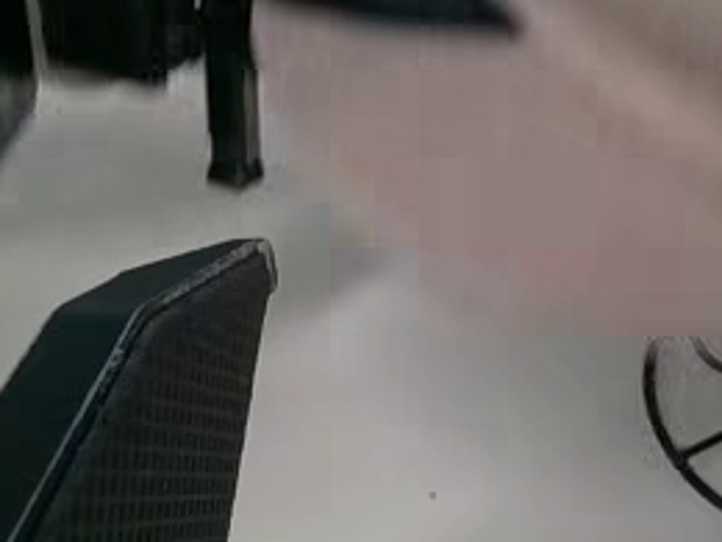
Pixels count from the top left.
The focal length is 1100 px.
Does the camera see the point at <445, 45> at a greater distance than the point at <9, 404>? Yep.
Compute the depth of the point at <87, 321> in camera coordinates. Report lengths in cm. Roughly 7.9 cm.
Camera-wise, the point at <223, 485> or the point at <98, 379>, which is closer? The point at <98, 379>.
